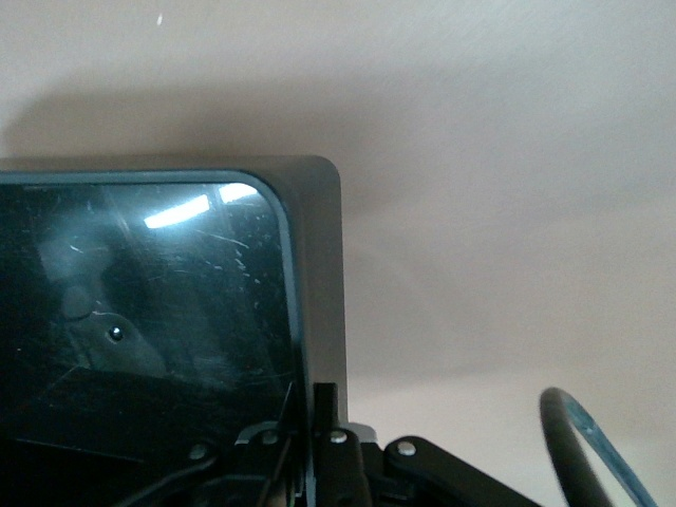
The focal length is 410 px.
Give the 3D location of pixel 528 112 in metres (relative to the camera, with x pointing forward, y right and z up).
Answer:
(0.263, 0.122, 0.093)

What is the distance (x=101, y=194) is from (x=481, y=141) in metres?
0.233

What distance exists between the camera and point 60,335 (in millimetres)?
262

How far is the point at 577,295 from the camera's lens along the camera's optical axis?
31.5cm

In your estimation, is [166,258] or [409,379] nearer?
[166,258]

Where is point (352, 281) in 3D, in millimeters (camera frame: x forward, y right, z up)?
(323, 9, -21)

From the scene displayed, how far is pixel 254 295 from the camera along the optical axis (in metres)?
0.220

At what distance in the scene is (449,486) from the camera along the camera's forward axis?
0.094 metres

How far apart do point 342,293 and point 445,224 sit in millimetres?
123

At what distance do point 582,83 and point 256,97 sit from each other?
209 millimetres

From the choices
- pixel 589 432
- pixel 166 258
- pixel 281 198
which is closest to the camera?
pixel 281 198

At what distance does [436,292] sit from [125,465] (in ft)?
0.797

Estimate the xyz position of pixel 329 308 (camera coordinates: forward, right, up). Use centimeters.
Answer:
(16.6, -0.5, -2.2)

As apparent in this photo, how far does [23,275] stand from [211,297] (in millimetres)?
127

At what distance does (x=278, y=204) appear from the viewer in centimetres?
11.3

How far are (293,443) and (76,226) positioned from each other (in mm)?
187

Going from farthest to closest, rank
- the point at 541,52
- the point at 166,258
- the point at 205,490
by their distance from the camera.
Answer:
the point at 541,52, the point at 166,258, the point at 205,490

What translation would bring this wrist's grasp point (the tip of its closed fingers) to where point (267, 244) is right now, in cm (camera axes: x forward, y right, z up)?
(3.9, -2.5, 6.5)

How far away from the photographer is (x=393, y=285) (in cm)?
32.4

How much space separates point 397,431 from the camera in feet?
1.272

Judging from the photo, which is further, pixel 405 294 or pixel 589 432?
pixel 589 432

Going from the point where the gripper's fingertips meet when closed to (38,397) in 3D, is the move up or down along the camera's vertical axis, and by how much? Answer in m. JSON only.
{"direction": "down", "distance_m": 0.035}

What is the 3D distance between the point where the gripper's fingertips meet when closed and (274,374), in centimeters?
7.6

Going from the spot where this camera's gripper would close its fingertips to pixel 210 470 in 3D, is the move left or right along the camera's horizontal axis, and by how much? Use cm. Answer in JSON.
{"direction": "left", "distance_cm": 2.3}

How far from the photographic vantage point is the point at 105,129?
0.946ft

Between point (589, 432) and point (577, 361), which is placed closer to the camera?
point (577, 361)

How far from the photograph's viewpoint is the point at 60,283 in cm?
24.9
